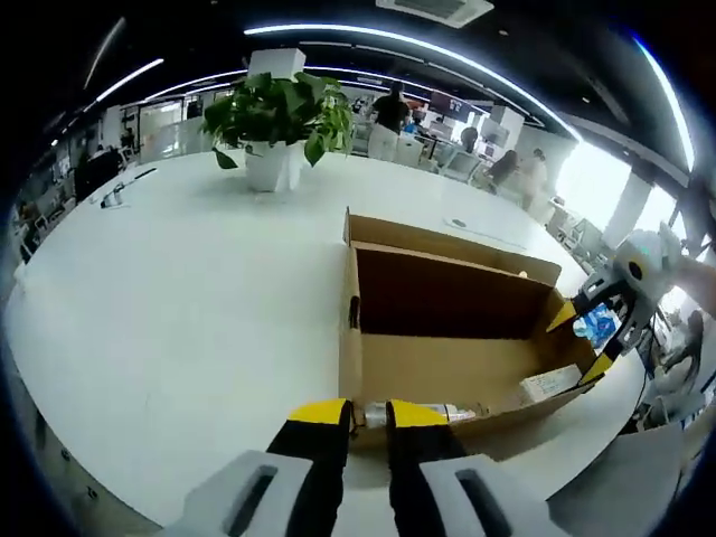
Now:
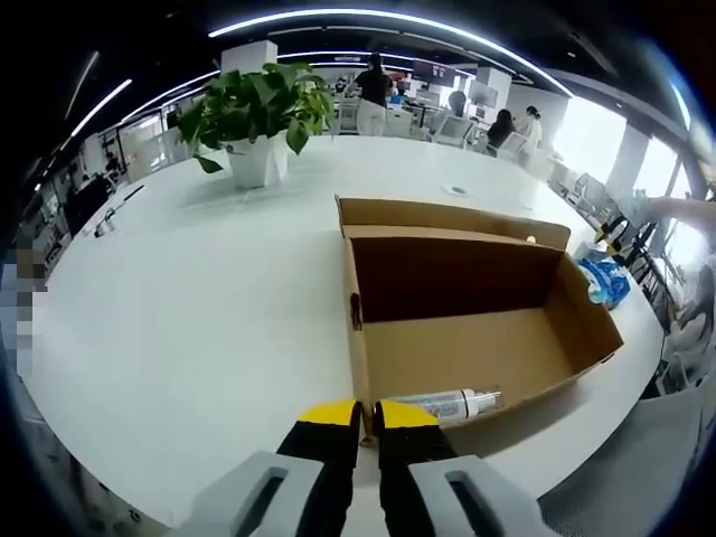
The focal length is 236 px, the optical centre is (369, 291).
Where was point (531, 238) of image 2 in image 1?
[523, 273]
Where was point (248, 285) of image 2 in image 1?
[248, 281]
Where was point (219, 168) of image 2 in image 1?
[235, 166]
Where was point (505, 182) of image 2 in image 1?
[504, 221]
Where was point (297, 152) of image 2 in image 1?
[311, 164]
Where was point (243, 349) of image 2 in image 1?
[235, 340]
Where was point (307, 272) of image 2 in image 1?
[306, 278]
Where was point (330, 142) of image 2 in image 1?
[343, 160]
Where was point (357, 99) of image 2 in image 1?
[372, 122]
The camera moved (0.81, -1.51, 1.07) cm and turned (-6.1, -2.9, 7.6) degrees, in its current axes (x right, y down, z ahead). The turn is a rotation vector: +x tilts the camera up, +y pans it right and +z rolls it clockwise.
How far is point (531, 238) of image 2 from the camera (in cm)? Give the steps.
Match in image 1: (523, 273)
Lens distortion: too large to triangulate
Depth by eye ≈ 30.8 cm
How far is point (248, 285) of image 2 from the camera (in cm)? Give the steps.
Match in image 1: (248, 281)
Lens distortion: too large to triangulate
Depth by eye ≈ 27.0 cm
